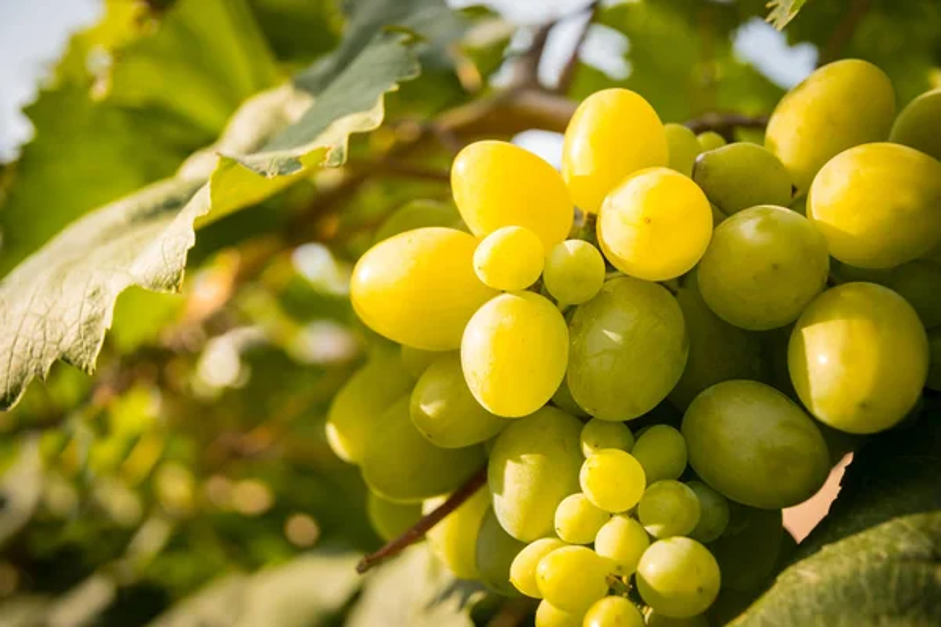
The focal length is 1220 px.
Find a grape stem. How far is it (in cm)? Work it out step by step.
Pixel: (424, 522)
Edges: (359, 572), (485, 475)
Span in pixels = √((485 - 359)² + (572 - 475)²) = 159 px
Physical span ≈ 2.6 cm
Distance = focal length · physical span / span in pixels = 1220 · 2.6 / 159 = 19.9 cm
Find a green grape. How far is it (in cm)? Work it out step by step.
Pixel: (858, 358)
Edges: (857, 284), (860, 433)
Span in pixels = √((860 - 857)² + (433 - 284)²) = 149 px
Physical span ≈ 2.1 cm
Distance = focal length · physical span / span in pixels = 1220 · 2.1 / 149 = 17.2 cm
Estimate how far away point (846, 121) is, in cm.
19.9
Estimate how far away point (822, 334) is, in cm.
17.4
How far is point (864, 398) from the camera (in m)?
0.169
